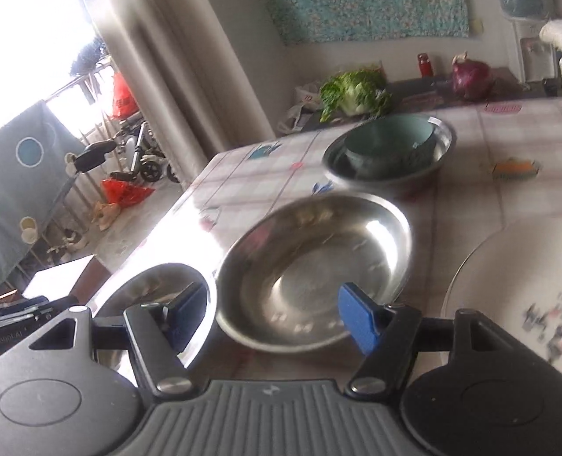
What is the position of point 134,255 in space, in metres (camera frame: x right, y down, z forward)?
(-0.253, 0.049, 0.530)

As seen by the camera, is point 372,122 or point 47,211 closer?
point 372,122

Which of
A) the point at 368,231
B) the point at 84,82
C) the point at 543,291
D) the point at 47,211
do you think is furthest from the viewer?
the point at 84,82

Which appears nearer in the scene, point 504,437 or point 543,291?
point 504,437

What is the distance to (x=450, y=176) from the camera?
35.5cm

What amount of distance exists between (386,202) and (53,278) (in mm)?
928

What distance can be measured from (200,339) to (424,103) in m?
0.657

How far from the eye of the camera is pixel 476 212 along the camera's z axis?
29.8 centimetres

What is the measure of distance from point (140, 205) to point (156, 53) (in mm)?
1035

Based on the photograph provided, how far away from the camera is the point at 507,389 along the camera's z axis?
0.163 ft

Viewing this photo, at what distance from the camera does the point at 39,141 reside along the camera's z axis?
184.2 cm

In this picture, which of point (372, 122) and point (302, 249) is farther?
point (372, 122)

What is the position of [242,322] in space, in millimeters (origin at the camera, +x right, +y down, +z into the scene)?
(-35, 87, 291)

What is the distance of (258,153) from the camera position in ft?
2.112

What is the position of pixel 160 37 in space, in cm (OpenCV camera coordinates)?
(-61.1, -97.3, 139.5)

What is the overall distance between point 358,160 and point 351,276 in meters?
0.134

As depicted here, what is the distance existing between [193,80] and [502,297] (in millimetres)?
1717

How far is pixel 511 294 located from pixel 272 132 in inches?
70.73

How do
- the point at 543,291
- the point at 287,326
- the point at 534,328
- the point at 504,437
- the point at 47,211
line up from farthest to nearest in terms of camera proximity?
the point at 47,211 > the point at 287,326 > the point at 543,291 > the point at 534,328 > the point at 504,437

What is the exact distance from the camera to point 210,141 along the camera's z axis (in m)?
1.762

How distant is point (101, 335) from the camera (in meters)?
0.078

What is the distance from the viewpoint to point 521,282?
0.708 feet

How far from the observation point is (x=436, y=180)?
0.362 m
